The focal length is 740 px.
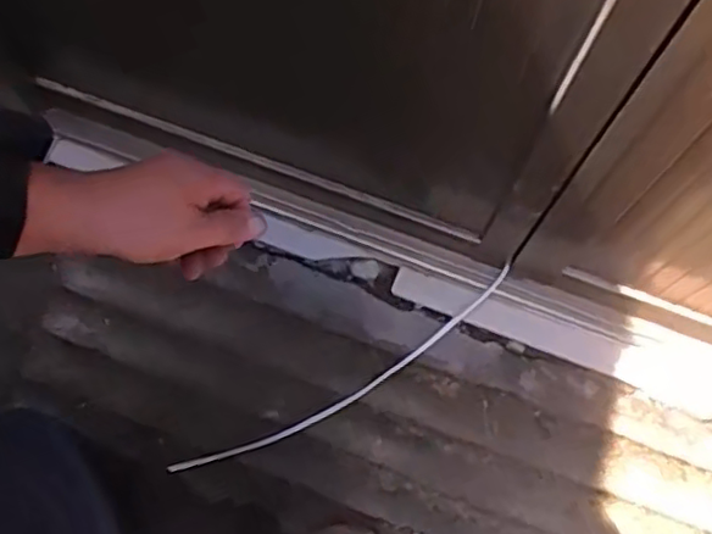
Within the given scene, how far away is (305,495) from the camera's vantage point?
1.13m

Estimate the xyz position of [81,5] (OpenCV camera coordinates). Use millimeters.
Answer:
(-455, -433, 1212)

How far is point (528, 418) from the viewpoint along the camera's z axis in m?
1.12

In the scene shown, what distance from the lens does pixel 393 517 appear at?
112.9cm

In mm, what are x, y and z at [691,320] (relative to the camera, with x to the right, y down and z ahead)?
(465, 74, 1052)

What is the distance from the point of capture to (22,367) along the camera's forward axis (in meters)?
1.15

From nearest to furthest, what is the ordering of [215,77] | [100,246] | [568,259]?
[100,246]
[568,259]
[215,77]

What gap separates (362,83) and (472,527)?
830mm

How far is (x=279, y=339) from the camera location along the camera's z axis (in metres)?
1.15

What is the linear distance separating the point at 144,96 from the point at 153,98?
16mm

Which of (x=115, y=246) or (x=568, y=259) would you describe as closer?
(x=115, y=246)

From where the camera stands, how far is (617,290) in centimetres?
106.1

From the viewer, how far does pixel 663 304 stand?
105.3 cm

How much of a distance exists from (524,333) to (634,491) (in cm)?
27.7

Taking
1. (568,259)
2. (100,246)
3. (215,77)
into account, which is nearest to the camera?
(100,246)

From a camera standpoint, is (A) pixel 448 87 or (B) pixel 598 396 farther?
(A) pixel 448 87

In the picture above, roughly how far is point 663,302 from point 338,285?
0.47 metres

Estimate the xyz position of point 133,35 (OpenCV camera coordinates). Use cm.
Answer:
(-38.9, -40.4, 128.5)

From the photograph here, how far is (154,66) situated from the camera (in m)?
1.35

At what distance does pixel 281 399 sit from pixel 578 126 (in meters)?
0.61

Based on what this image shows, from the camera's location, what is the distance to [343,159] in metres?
1.56

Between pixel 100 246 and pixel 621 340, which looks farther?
pixel 621 340

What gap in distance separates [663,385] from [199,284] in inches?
27.79
